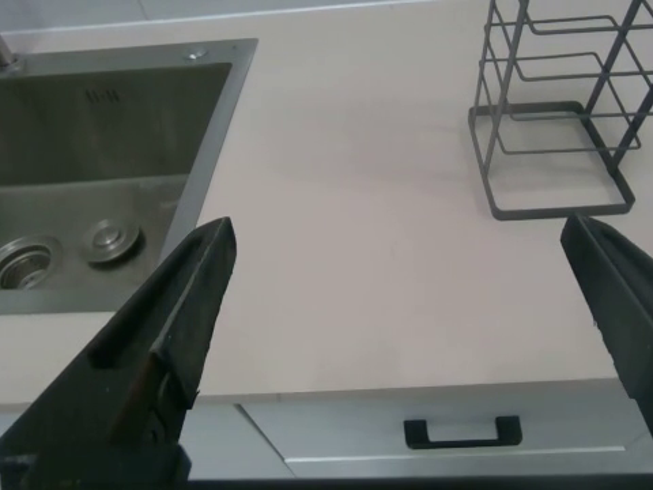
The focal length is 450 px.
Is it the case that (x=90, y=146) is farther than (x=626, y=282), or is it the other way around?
(x=90, y=146)

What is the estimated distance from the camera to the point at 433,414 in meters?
0.370

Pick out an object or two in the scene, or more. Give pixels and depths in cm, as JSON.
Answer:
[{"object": "steel sink", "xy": [57, 150], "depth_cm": 73.4}, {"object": "drawer handle", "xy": [463, 434], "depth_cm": 39.6}]

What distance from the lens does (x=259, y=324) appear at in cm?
33.1

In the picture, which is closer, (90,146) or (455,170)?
(455,170)

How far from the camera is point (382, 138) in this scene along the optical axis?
45.8 cm

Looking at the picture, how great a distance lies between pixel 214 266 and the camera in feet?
0.372

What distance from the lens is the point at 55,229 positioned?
0.725m

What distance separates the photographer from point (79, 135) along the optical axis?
710mm

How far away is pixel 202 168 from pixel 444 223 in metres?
0.248

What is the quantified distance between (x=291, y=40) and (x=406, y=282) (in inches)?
17.74

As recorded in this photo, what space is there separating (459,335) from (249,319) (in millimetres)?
153

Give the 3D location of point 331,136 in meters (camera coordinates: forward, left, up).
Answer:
(0.470, -0.006, 0.114)

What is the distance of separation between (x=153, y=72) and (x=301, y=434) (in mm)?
512

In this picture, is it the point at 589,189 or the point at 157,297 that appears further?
the point at 589,189

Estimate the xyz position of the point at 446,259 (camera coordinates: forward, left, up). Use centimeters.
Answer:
(34.6, -9.6, -1.1)

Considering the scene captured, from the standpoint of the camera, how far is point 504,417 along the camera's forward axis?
1.240ft

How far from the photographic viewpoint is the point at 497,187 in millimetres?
388
